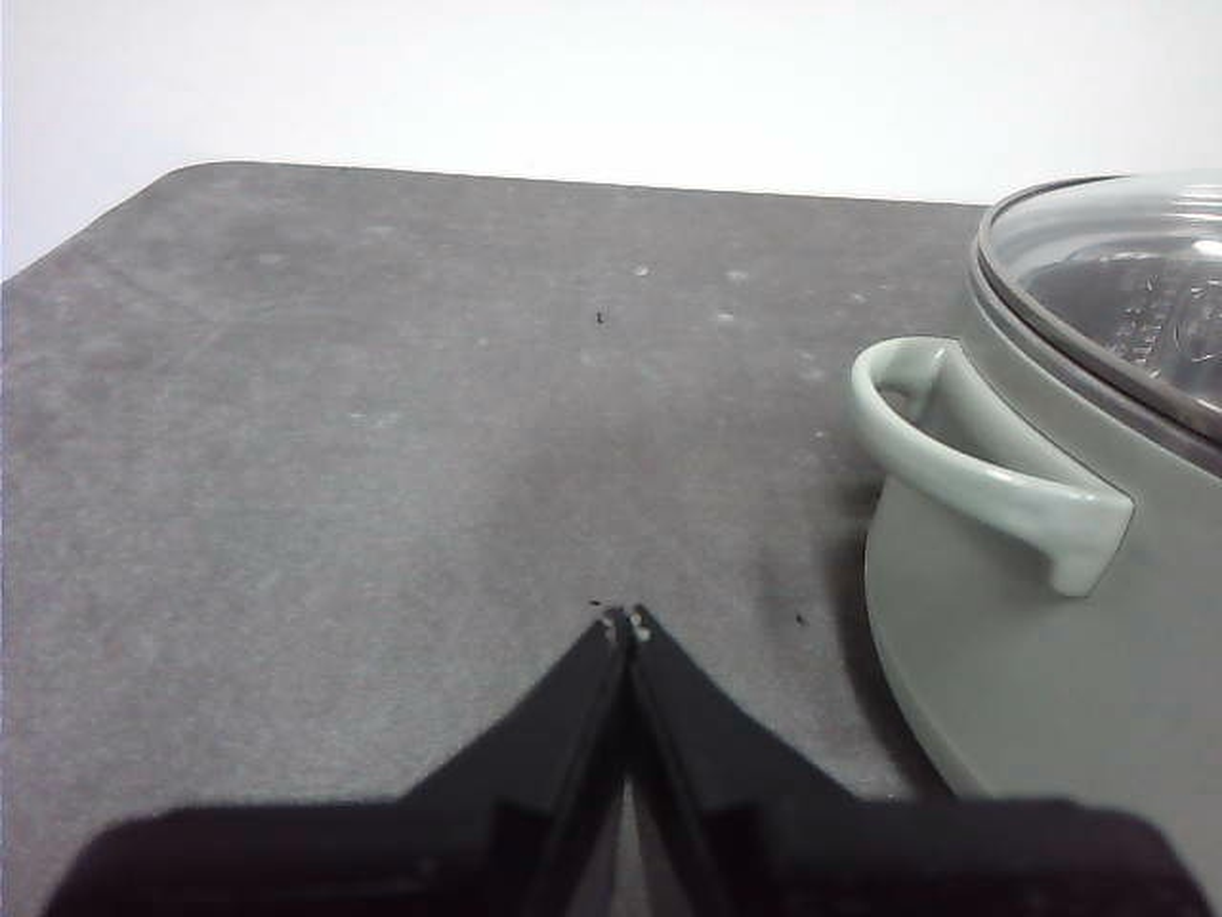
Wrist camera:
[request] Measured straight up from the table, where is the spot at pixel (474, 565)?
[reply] 0 mm
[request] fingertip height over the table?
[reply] 119 mm
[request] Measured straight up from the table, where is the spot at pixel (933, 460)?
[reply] 120 mm
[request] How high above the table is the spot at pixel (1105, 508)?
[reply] 122 mm
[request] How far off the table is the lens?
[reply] 214 mm
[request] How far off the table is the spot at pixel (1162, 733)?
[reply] 86 mm
